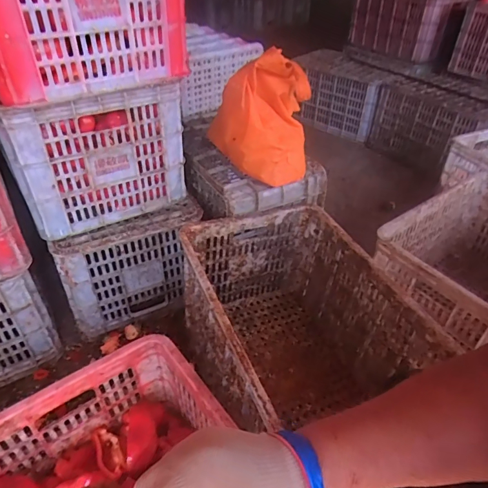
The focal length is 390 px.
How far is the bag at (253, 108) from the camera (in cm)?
88.7
